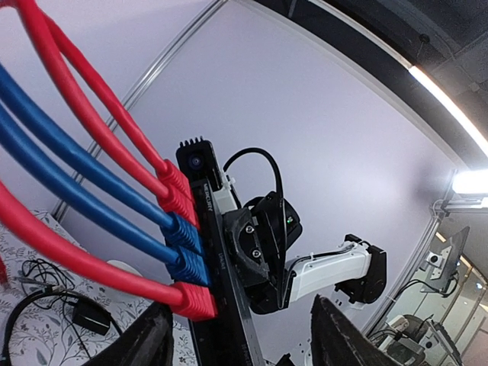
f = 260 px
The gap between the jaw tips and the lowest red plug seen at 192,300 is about 2.4 cm.
